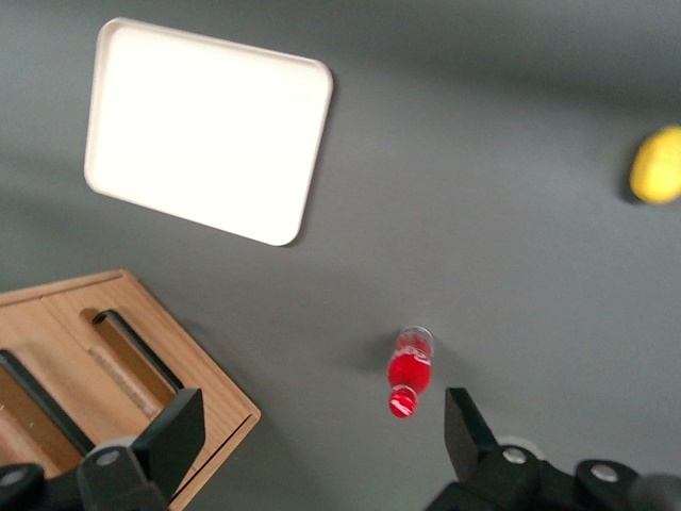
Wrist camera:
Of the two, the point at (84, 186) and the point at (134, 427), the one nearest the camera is the point at (134, 427).
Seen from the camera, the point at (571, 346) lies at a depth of 22.1 inches.
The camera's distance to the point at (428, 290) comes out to 23.3 inches.
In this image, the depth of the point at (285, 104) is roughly 23.3 inches.
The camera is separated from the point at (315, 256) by 24.5 inches.
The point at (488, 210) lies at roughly 21.9 inches from the camera.
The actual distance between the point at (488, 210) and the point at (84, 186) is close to 25.7 inches.
